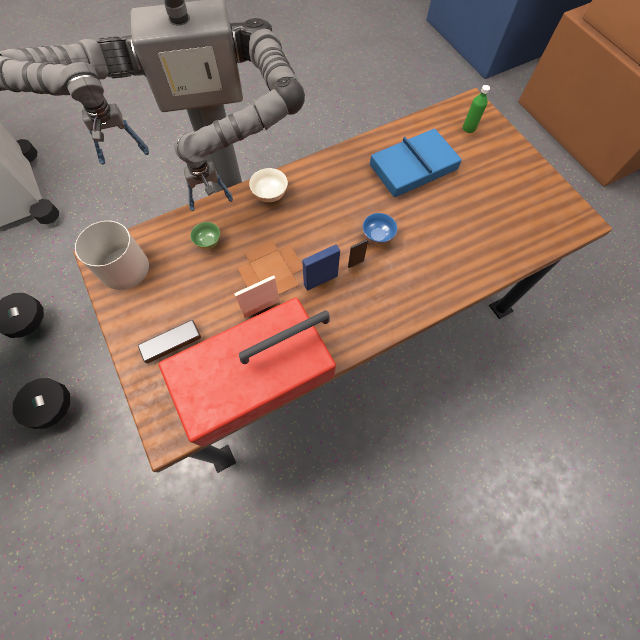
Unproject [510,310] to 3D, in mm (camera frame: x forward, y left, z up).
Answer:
(2361, -1096, 55)

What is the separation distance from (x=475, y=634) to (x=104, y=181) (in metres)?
3.235

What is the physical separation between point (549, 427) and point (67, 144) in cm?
349.6

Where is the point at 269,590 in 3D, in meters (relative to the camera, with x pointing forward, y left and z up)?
(1.834, 0.226, -1.209)

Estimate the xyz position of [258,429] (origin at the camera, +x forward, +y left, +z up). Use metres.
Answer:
(2.104, 0.315, -0.561)

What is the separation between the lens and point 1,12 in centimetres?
337.9

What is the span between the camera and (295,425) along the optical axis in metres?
2.114

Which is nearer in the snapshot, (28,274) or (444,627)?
(444,627)

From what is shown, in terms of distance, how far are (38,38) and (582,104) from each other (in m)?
4.050

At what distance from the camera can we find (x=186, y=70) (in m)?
1.410

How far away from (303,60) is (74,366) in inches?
107.91

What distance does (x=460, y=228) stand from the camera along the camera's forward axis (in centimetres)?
161.0

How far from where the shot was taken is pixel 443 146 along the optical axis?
169.4 centimetres

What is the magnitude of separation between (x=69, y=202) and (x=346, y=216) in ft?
6.653

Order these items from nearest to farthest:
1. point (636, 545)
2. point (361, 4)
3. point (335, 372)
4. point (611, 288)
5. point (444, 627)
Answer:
point (335, 372), point (444, 627), point (636, 545), point (611, 288), point (361, 4)

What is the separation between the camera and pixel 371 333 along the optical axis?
1.436 m

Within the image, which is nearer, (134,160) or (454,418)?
(454,418)

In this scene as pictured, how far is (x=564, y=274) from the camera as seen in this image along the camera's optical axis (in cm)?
247.3

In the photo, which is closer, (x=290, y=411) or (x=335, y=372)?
(x=335, y=372)

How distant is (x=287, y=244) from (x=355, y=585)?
153.4 cm

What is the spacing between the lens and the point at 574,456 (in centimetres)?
206.7

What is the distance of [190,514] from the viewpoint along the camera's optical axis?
6.396ft

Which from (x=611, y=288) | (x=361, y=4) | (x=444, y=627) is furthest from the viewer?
(x=361, y=4)
